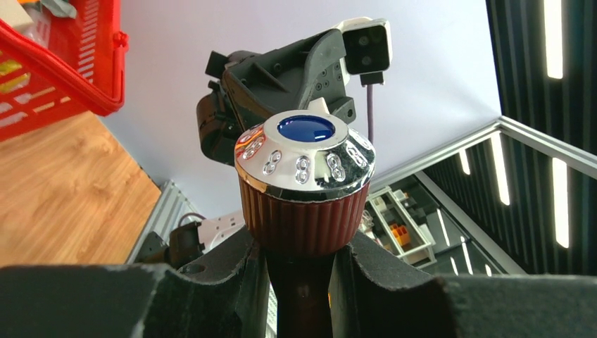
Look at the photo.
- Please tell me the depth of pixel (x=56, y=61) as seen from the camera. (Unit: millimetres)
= 267
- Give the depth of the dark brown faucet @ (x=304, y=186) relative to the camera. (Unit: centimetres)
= 6.9
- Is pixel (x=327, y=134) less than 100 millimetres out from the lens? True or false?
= True
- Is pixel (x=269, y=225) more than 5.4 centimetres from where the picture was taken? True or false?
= True
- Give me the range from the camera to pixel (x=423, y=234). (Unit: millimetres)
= 4499
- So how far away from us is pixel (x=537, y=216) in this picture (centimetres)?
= 315.1
